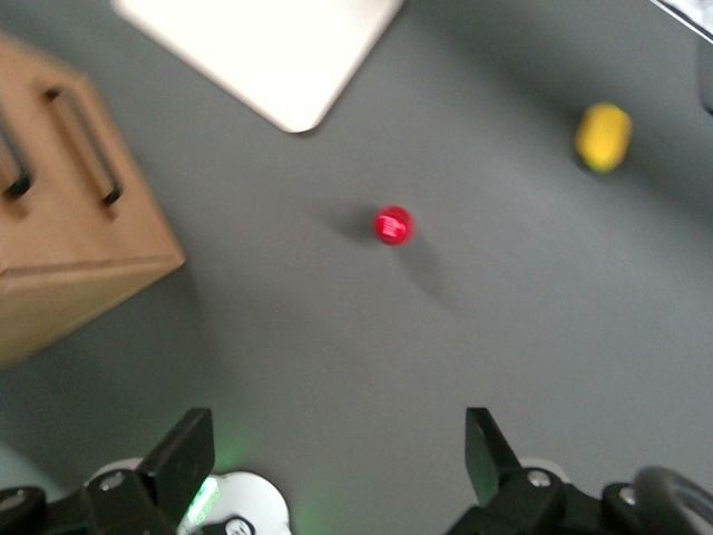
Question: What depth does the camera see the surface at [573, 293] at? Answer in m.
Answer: 0.646

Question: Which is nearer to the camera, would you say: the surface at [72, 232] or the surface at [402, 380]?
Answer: surface at [72, 232]

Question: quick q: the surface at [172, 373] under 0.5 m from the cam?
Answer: No.

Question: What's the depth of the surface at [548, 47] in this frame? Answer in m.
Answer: 0.612

